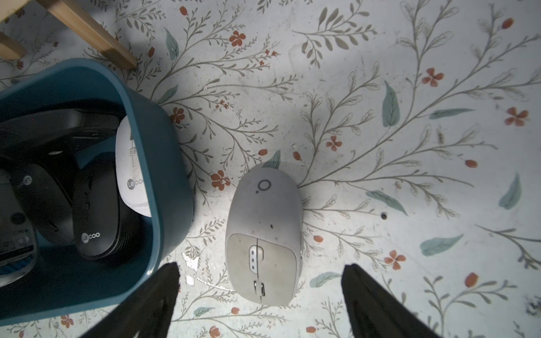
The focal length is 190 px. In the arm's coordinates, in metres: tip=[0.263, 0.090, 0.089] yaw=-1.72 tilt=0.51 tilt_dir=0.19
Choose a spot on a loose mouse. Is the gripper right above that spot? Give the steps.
Loose mouse: at (263, 222)
Going straight down, the gripper lands at: (275, 241)
Gap right in the image ~ -0.009 m
Gap up in the image ~ 0.012 m
Image right, in the arm's axes = (cos(yaw), sin(yaw)) = (cos(-1.72), sin(-1.72)) = (-0.149, -0.989)
Image up, in the arm's axes = (-sin(yaw), cos(yaw)) = (0.989, -0.149)
Move = gap right * image right + gap up * image up = -0.009 * (-0.149, -0.989) + 0.012 * (0.989, -0.149) = (0.013, 0.007) m
Goal = tip + move = (0.263, 0.090) + (0.013, 0.007) = (0.276, 0.097) m
Distance to move = sqrt(0.013**2 + 0.007**2) = 0.015 m
Lined up (within 0.02 m)? 0.015 < 0.02, so yes
